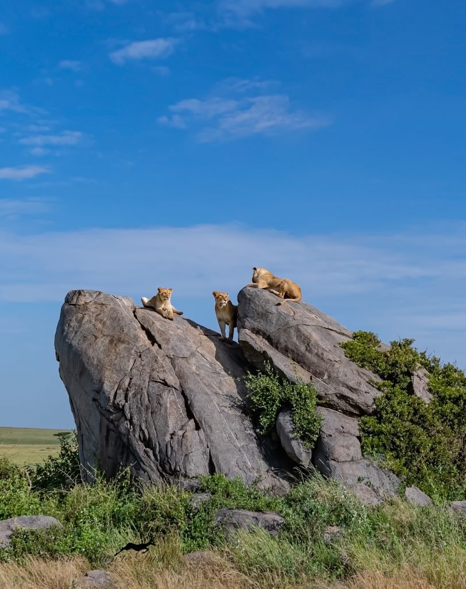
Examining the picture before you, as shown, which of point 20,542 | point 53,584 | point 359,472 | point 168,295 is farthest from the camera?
point 168,295

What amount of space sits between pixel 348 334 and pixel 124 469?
7.88 meters

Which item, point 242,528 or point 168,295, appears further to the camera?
point 168,295

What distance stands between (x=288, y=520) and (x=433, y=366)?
9.33 m

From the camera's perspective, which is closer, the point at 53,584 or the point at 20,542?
the point at 53,584

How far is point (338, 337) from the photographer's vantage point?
19016 millimetres

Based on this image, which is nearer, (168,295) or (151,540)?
(151,540)

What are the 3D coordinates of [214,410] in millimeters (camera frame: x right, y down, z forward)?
(-492, 3114, 17016)

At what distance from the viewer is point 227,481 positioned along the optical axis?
15.4 metres

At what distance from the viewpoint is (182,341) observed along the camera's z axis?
61.6 ft

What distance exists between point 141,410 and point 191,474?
2.26m

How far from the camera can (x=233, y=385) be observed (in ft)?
60.1

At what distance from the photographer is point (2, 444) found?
68.6 ft

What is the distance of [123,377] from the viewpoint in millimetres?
17562

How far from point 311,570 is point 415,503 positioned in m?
5.08

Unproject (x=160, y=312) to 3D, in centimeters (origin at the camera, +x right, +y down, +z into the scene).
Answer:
(-223, 54, 1962)

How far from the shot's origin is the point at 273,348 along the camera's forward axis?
18.4 metres

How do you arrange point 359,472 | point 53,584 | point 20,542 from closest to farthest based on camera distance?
point 53,584, point 20,542, point 359,472

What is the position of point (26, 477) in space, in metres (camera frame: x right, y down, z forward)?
(-6.25, 5.53, 19.20)

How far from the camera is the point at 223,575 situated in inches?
402

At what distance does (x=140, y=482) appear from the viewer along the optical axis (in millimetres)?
16203

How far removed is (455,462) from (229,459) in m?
6.32

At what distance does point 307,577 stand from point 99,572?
3.44 m
